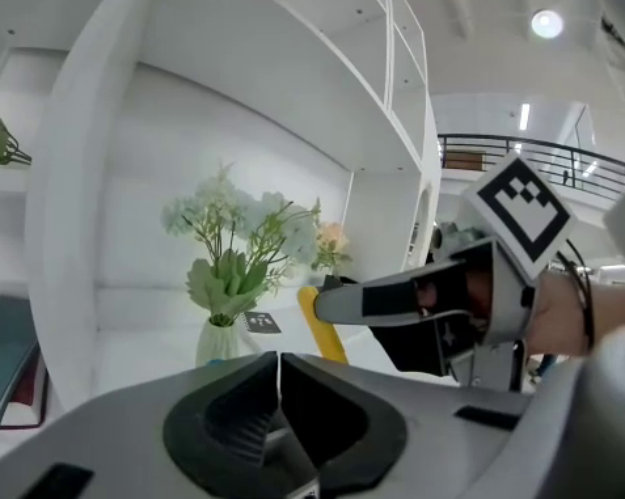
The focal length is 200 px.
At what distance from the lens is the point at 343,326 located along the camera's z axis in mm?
554

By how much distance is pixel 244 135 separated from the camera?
1.285 ft

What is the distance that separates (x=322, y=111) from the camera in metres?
0.370

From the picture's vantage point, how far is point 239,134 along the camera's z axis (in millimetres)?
382

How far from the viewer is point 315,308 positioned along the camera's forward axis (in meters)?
0.150

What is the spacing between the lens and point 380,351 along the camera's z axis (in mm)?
488

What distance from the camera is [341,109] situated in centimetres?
35.0

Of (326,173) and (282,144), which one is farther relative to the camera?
(326,173)

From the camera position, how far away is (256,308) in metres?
0.495

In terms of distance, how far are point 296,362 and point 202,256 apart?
369mm

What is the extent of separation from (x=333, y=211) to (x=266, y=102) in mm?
406

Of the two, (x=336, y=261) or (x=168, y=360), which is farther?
(x=336, y=261)

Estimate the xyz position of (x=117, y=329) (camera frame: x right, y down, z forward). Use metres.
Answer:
(-0.362, 0.153, 0.247)

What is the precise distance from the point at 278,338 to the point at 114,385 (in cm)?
31.2

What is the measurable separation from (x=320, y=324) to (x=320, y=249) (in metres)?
0.393

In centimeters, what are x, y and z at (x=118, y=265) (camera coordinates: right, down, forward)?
(-34.7, 2.7, 25.5)

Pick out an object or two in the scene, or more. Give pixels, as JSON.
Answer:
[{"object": "dark railing", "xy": [543, 157]}]

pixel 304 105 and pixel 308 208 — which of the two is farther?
pixel 308 208
